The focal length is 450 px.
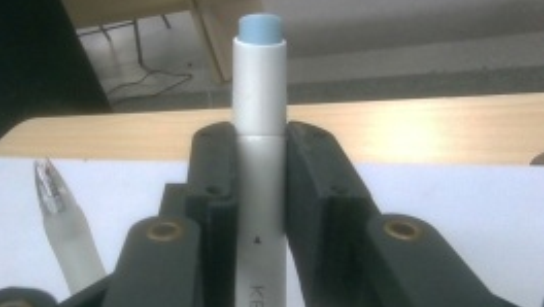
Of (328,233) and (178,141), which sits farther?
(178,141)

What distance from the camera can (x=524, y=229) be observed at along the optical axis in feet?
0.776

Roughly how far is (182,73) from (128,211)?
1731 millimetres

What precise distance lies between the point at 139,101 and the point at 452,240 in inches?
69.43

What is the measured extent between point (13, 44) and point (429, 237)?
1.177 metres

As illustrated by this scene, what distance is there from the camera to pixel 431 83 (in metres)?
1.548

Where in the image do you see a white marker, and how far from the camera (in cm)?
(258, 161), 8.8 cm

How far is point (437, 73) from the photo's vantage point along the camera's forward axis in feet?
5.215

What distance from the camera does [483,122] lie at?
0.332 m

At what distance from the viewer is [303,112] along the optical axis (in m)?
0.395

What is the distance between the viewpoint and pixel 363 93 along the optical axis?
5.229ft

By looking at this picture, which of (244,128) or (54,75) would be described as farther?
(54,75)

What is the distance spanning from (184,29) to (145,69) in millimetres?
398

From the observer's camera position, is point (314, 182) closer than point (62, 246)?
Yes

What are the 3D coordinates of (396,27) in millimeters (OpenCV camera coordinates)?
(513, -525, 1910)

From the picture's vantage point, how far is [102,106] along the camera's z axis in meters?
1.296

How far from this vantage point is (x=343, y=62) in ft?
5.855

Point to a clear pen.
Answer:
(66, 231)

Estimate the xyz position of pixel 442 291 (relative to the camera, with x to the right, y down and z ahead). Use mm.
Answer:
(21, 17, 59)
